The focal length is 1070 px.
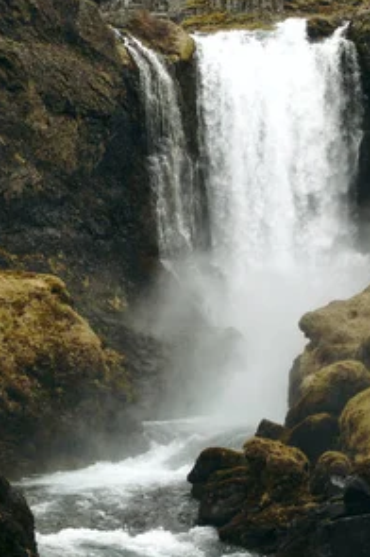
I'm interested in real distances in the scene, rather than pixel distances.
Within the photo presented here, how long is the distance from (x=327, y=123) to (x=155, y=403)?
2163 centimetres

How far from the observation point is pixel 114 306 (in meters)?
46.4

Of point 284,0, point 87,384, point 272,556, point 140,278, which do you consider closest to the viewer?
point 272,556

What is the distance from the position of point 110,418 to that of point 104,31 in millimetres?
20598

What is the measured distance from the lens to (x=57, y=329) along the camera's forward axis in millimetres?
37957

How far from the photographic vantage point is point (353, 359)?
1427 inches

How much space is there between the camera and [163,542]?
27214mm

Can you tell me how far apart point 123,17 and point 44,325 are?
27400 mm

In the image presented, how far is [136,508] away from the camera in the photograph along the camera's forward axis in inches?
1206

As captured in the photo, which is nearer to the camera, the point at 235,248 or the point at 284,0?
the point at 235,248

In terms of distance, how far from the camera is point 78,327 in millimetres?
38932

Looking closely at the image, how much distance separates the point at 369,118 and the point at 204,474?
32.6 metres

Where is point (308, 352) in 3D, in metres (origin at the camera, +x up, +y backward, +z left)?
(-2.62, -39.13, -4.42)

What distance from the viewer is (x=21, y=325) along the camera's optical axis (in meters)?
37.0

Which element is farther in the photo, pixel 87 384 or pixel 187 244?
pixel 187 244

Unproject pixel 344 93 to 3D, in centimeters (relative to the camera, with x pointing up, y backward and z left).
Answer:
(1018, -5906, -878)

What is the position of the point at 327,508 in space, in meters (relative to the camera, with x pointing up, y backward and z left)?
(-5.33, -25.66, -3.29)

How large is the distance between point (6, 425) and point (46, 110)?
52.4 feet

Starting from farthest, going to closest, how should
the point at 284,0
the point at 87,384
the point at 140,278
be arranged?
the point at 284,0, the point at 140,278, the point at 87,384

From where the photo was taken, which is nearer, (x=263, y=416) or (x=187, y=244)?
(x=263, y=416)

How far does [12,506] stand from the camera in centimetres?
2347

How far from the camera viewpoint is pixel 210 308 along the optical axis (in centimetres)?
5347

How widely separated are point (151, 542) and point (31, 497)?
5.57 m
